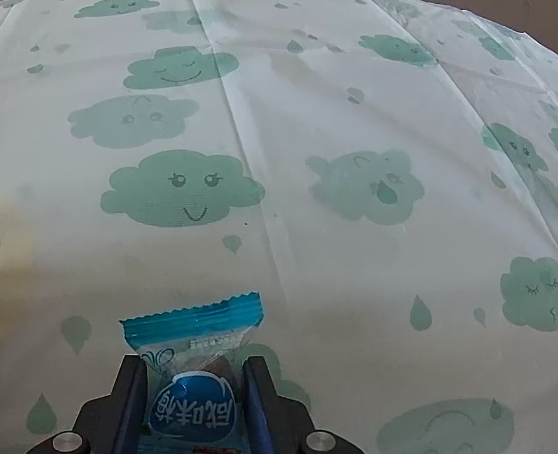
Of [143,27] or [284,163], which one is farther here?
[143,27]

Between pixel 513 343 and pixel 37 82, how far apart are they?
0.976 ft

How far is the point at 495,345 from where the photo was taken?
0.501ft

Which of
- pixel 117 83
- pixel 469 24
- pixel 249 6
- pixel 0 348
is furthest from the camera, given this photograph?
pixel 469 24

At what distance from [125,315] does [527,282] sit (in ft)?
0.640

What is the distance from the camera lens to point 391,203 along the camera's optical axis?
0.185 metres

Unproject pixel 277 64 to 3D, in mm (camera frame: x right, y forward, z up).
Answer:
(3, 237, 104)

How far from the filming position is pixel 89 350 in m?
0.119

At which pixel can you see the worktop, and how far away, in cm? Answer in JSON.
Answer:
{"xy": [262, 154], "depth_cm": 18.6}

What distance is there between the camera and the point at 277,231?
16.2 centimetres

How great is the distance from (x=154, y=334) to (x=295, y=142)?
123mm

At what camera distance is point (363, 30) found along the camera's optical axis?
0.296 m

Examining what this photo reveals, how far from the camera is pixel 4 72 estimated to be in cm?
20.1

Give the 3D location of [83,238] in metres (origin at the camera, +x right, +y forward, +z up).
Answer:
(-0.078, 0.143, -0.003)

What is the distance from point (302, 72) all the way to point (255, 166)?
94 mm

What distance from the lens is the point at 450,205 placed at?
194 millimetres

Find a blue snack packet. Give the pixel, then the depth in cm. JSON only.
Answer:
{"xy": [193, 396], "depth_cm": 9.5}

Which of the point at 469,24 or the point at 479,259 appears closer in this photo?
the point at 479,259

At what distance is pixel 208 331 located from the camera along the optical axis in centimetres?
11.0
